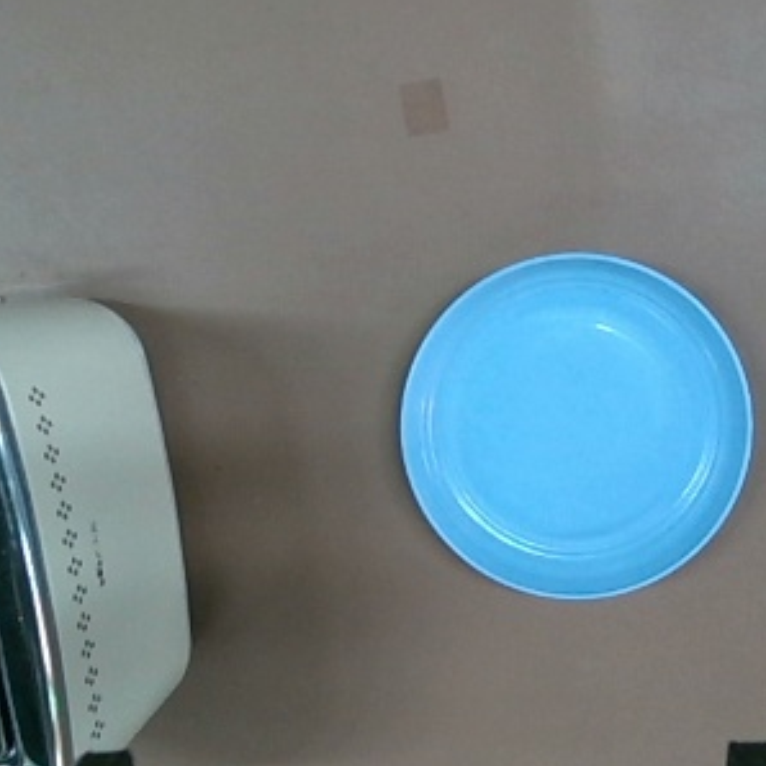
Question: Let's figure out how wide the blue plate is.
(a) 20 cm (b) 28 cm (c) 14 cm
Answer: a

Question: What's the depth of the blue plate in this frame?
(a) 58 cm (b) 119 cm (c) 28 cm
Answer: a

